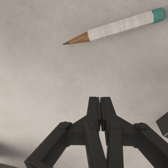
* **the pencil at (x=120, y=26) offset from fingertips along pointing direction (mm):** 44
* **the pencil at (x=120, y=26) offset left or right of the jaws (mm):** right 18
